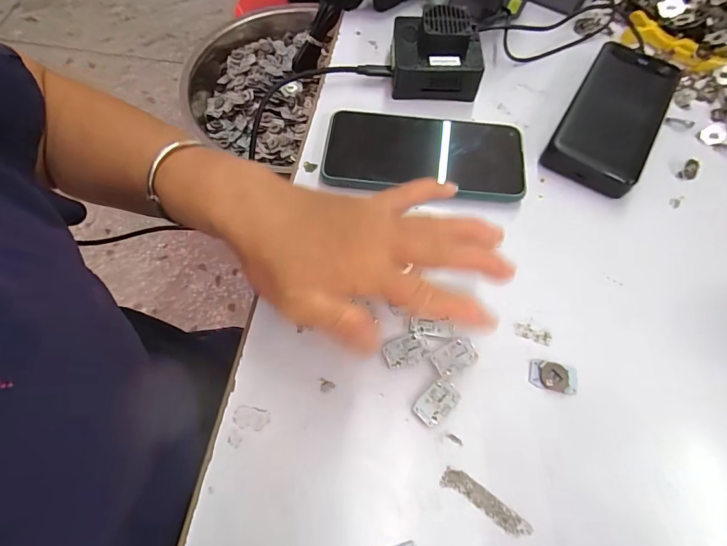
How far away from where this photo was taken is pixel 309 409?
25.4 cm

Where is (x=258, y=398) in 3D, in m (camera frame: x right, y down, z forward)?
(-0.066, 0.080, 0.256)

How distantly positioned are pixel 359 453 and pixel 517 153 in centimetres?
26.0

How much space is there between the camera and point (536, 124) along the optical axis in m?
0.365

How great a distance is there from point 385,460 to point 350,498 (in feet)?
0.094

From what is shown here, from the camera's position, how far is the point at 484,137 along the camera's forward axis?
0.340 metres

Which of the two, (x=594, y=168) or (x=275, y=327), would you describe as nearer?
(x=275, y=327)

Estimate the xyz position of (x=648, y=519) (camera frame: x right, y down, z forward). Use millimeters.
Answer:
(165, 143, 234)

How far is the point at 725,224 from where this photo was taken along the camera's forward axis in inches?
12.71

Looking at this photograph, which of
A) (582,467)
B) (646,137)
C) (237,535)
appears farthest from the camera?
(646,137)

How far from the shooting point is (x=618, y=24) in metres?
0.419

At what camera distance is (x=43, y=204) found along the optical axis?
214 mm

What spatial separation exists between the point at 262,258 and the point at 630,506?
0.256 meters

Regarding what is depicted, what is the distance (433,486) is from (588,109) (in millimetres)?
317

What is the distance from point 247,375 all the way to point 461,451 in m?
0.142

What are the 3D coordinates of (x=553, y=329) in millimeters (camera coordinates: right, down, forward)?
(132, 39, 281)

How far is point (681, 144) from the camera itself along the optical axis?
1.176 ft

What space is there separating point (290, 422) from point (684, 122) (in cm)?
42.3

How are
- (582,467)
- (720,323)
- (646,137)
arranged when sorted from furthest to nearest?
1. (646,137)
2. (720,323)
3. (582,467)

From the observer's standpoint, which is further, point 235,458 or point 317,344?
point 317,344

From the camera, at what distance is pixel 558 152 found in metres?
0.326

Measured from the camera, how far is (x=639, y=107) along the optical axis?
1.126ft

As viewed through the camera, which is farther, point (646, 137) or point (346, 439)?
point (646, 137)
